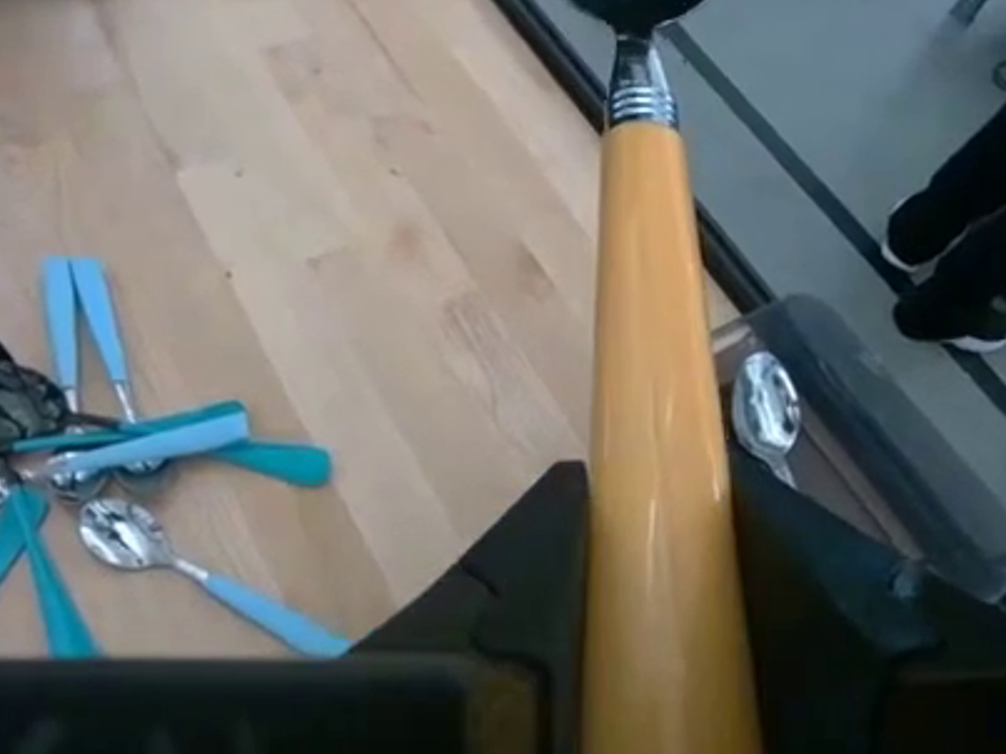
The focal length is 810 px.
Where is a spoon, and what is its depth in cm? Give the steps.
Pixel: (121, 533)
Edge pixels: (80, 514), (317, 622)
Apparent size = sqrt((317 - 80)^2 + (622 - 514)^2) = 260 px
Physical size: about 12.8 cm
Depth = focal length * physical size / apparent size = 810 * 12.8 / 260 = 39.9 cm
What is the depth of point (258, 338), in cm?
47.7
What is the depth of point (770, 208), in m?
1.931
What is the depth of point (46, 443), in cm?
40.5
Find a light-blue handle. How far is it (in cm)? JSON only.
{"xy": [53, 270], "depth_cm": 46.2}
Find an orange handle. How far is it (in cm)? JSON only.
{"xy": [670, 690], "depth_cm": 7.8}
